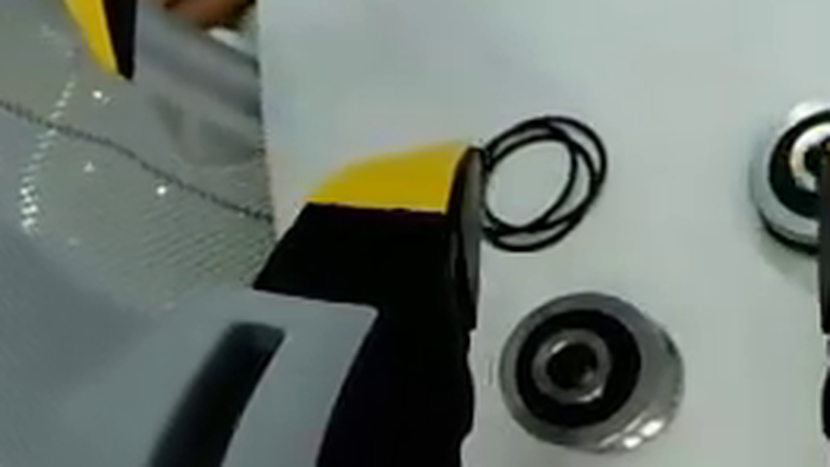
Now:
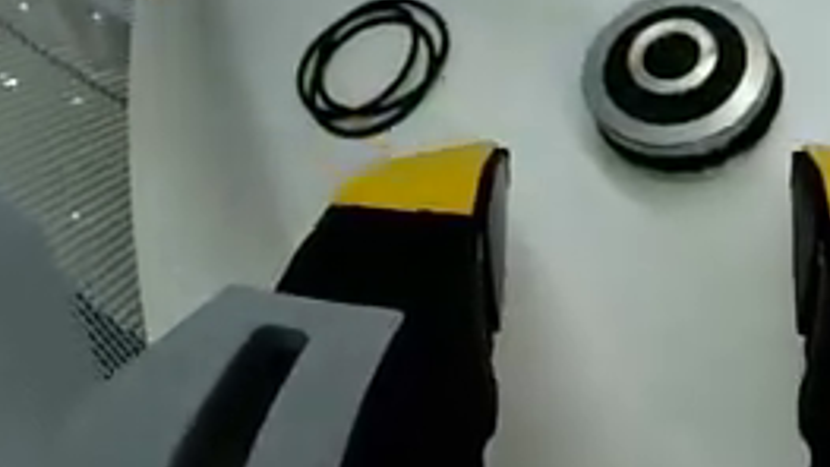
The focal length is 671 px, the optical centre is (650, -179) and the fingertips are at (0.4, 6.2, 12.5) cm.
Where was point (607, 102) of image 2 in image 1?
[772, 199]
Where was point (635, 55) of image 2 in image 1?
[796, 156]
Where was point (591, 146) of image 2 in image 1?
[758, 240]
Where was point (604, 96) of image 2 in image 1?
[769, 193]
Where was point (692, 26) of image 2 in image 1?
out of view
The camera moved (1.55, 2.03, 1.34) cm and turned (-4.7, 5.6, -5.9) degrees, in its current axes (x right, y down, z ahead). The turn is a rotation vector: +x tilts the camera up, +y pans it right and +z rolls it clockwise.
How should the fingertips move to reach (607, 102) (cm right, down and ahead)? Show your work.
Same point in image 1: (772, 199)
Lens distortion: too large to triangulate
Estimated depth ≈ 13.5 cm
Right of the camera ≈ -0.9 cm
Down from the camera ≈ 6.0 cm
From the fingertips = (right, down, depth) − fingertips = (-0.9, 6.0, 13.5) − (0.4, 6.2, 12.5) = (-1.3, -0.2, 1.0) cm
Would the fingertips close on that exact spot? maybe
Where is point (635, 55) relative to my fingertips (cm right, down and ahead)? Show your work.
Same point in image 1: (796, 156)
Lens distortion: too large to triangulate
Estimated depth ≈ 14.1 cm
Right of the camera ≈ -0.3 cm
Down from the camera ≈ 5.1 cm
From the fingertips = (right, down, depth) − fingertips = (-0.3, 5.1, 14.1) − (0.4, 6.2, 12.5) = (-0.7, -1.1, 1.6) cm
Would the fingertips close on that exact spot? no
